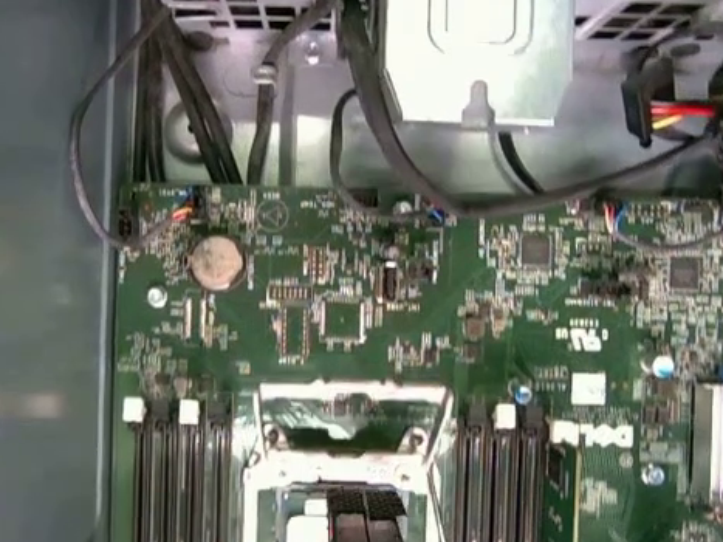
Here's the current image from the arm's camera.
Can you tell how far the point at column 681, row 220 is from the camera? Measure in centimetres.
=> about 24.6 cm
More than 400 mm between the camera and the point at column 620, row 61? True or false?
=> false
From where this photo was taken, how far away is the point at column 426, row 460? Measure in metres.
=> about 0.237 m
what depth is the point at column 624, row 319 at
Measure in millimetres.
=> about 246 mm
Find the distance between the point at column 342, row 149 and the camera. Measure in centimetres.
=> about 25.1 cm
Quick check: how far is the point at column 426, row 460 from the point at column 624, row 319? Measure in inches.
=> about 3.7 in
